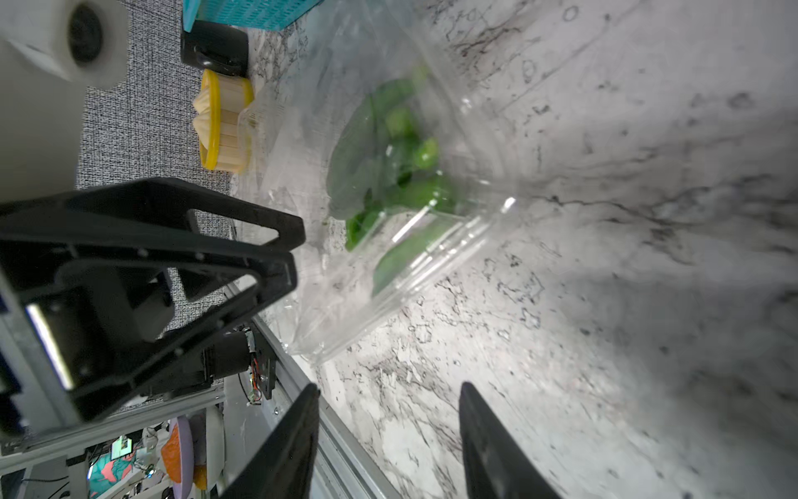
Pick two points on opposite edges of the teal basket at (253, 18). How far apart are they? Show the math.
True size ≈ 12.3 cm
Edge pixels: (183, 15), (300, 15)
Apparent size = 300 - 183 = 117 px
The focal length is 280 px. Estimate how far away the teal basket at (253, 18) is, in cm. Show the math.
Depth = focal length * true size / apparent size = 280 * 12.3 / 117 = 29.4 cm
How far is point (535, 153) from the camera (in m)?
0.128
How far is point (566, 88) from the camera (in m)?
0.118
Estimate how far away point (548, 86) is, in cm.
12.4
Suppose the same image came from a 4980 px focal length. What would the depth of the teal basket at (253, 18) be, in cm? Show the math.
Depth = focal length * true size / apparent size = 4980 * 12.3 / 117 = 523.5 cm
